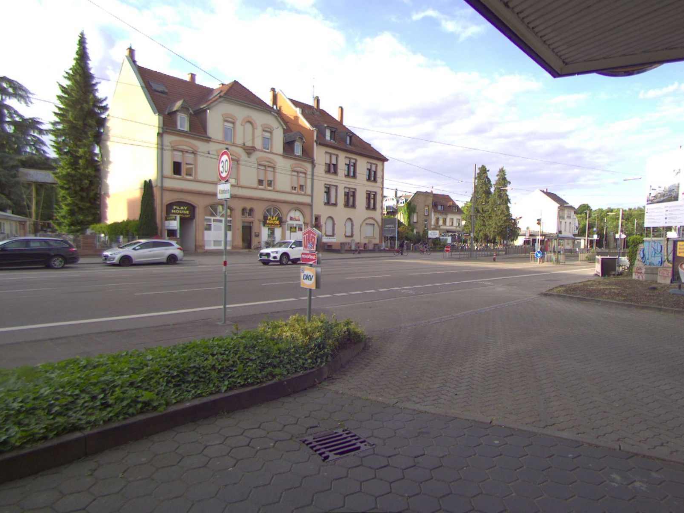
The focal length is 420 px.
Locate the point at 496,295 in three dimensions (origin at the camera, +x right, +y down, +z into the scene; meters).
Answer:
(4.95, 1.18, 13.17)

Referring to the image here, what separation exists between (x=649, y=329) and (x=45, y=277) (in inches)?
710

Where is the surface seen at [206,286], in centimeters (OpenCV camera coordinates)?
(-437, 94, 1394)

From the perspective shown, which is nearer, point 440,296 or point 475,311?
point 475,311

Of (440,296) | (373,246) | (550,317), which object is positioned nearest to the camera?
(550,317)

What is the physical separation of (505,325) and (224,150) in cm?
650

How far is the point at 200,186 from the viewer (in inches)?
1415

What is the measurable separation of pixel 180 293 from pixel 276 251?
46.6ft

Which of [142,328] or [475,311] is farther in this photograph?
[475,311]

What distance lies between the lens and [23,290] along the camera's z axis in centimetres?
1206

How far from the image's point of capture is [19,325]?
8.27 m

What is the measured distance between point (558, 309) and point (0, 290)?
1492 centimetres

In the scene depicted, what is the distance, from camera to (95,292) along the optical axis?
39.6 ft

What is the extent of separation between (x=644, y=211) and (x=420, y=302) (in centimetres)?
1375

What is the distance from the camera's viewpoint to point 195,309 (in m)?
10.3

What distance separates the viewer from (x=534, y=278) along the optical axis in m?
18.8

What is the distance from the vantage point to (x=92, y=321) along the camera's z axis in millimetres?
8703

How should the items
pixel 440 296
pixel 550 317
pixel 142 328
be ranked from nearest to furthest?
pixel 142 328, pixel 550 317, pixel 440 296

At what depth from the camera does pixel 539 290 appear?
45.7 feet

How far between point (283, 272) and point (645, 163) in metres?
17.1

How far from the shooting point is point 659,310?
9315 millimetres

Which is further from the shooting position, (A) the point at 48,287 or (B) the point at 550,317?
(A) the point at 48,287

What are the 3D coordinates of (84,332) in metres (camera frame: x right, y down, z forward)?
(-4.34, 1.23, 7.37)
